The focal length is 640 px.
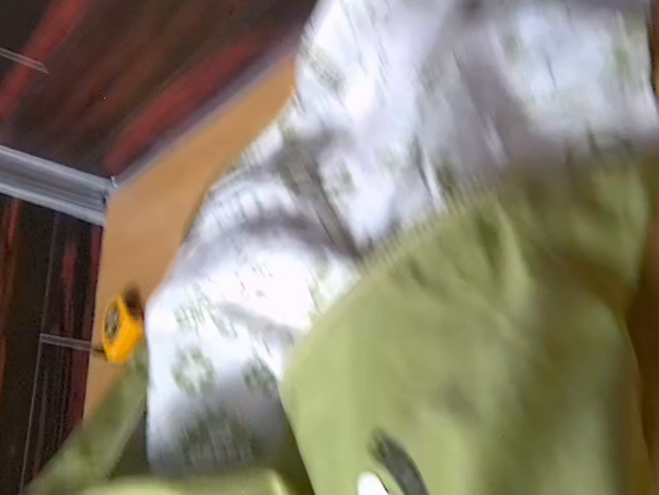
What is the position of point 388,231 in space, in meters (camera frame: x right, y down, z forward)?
(0.028, -0.007, 0.324)

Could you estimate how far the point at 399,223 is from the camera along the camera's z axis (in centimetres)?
32.0

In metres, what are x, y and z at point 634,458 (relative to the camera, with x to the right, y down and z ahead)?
(0.102, 0.067, 0.223)

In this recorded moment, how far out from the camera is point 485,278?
0.267 meters

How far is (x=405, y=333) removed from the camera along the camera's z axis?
0.274 m

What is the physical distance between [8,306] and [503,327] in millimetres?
719

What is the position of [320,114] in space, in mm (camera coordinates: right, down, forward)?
(-8, -90, 465)

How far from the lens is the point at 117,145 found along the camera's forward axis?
2.583 feet

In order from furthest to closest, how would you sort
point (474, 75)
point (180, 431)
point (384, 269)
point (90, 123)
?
point (90, 123), point (180, 431), point (474, 75), point (384, 269)

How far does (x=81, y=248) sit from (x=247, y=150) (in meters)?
0.436

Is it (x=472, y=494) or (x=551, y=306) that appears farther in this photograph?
(x=551, y=306)

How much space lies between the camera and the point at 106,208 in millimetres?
825

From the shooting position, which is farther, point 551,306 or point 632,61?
point 632,61

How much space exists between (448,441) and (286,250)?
15.6 centimetres

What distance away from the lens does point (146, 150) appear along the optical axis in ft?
2.632

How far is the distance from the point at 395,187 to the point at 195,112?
0.442 meters

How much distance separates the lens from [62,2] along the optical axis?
54.3 cm

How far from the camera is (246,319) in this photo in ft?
1.256

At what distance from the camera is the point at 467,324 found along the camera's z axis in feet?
0.849

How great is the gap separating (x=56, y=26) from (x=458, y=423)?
0.516 m

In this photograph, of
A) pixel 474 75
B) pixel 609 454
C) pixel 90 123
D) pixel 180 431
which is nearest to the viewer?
pixel 609 454

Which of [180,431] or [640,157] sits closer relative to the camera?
[640,157]
